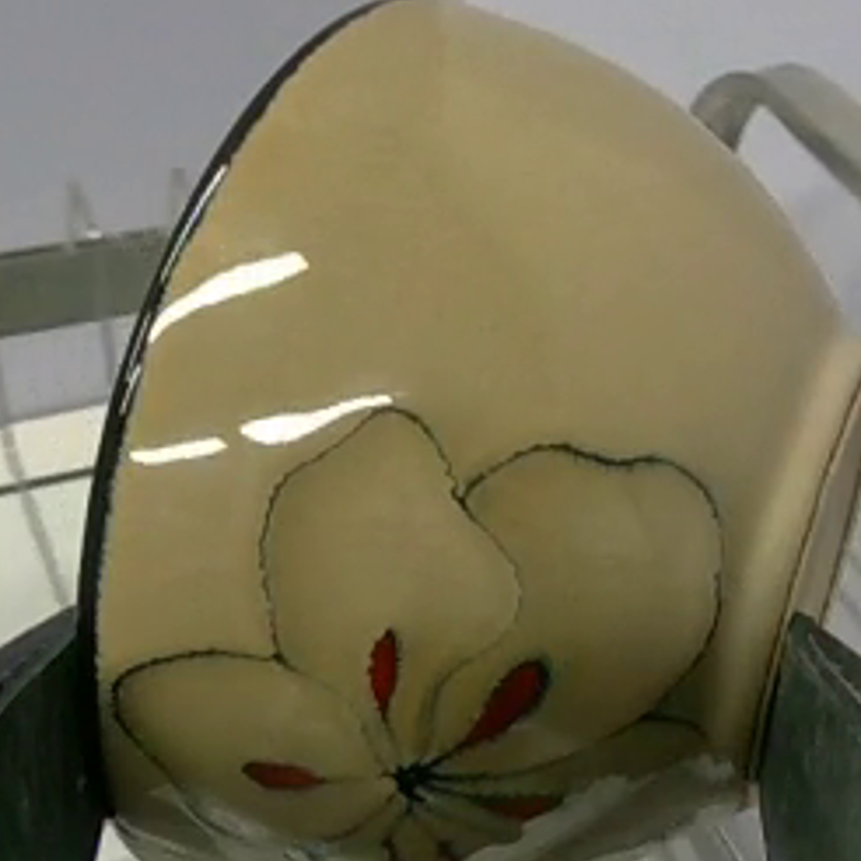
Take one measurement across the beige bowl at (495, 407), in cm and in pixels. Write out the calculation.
True size ≈ 6.6 cm
Opposite edges: (124, 371), (785, 611)
Size in pixels = √((785 − 124)² + (611 − 371)²) = 703 px
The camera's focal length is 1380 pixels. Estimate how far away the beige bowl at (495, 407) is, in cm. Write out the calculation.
Distance = focal length × true size / size in pixels = 1380 × 6.6 / 703 = 13.0 cm
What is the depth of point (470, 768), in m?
0.125
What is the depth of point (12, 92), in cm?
68.3
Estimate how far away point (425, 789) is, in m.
0.126
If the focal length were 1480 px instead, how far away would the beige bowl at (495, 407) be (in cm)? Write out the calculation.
Distance = focal length × true size / size in pixels = 1480 × 6.6 / 703 = 13.9 cm
